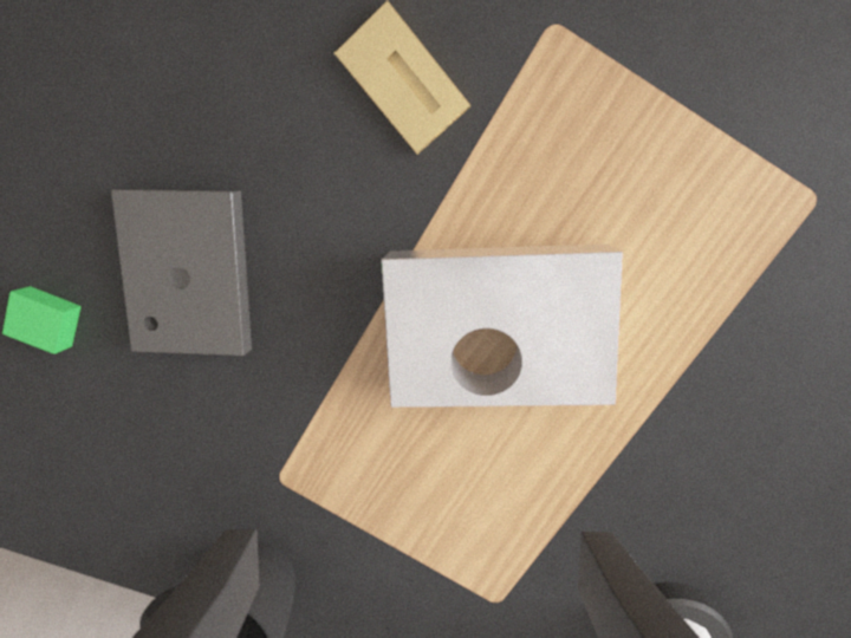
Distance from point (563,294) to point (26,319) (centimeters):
37
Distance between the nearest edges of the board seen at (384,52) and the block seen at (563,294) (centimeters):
6
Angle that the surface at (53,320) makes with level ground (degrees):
1
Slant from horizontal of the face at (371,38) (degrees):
0
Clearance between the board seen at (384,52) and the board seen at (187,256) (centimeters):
11
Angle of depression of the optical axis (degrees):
75
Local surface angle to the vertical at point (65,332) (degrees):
1
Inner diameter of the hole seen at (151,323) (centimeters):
1
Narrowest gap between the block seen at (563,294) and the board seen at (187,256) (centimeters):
10
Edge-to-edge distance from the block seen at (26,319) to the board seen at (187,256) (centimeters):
4
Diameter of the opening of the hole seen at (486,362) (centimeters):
5
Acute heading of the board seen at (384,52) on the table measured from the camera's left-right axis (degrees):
49
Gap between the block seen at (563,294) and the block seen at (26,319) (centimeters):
23
